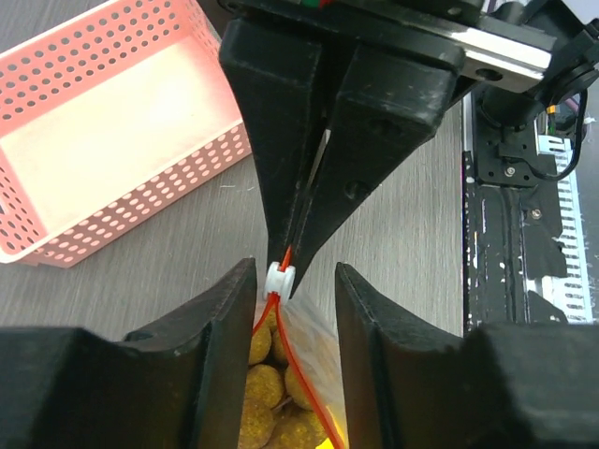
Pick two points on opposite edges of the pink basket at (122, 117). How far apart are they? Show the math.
Actual size ≈ 21.8 cm
Edge pixels: (50, 31), (143, 221)
Size in the image = √((143 - 50)² + (221 - 31)²) = 212 px
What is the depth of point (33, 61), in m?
0.385
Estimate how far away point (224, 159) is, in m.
0.395
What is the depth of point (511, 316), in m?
0.375
